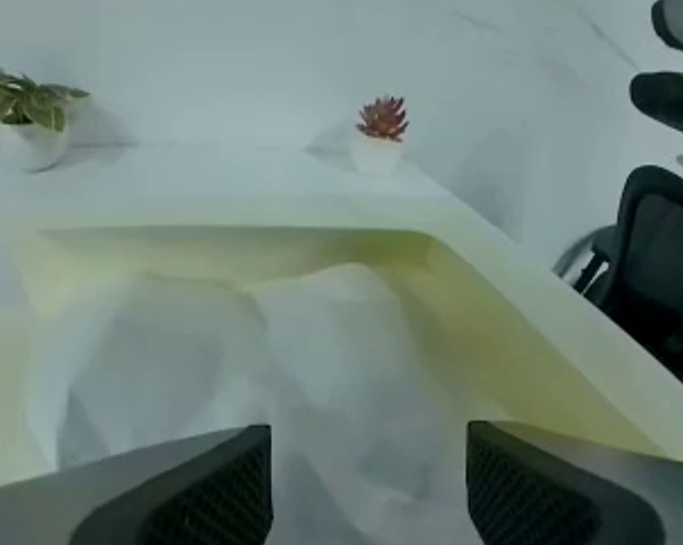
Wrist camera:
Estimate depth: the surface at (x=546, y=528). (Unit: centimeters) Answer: 5.5 cm.
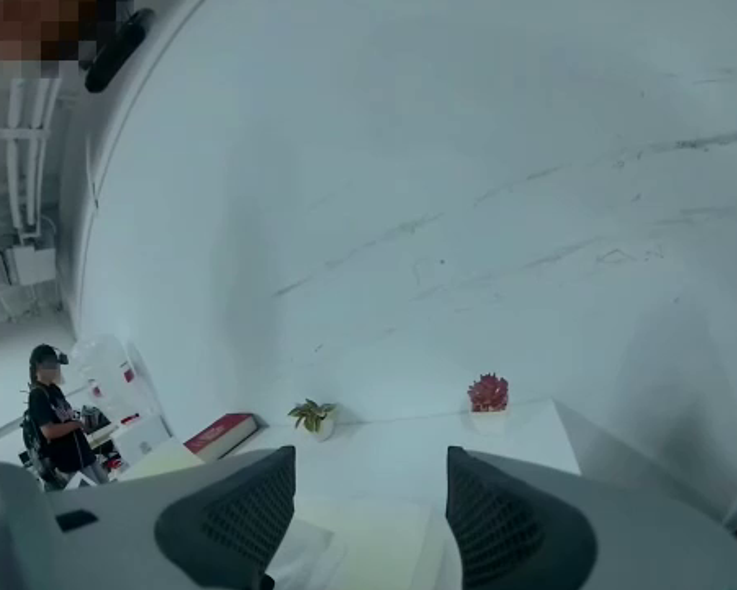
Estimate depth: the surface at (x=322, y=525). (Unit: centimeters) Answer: 22.7 cm.
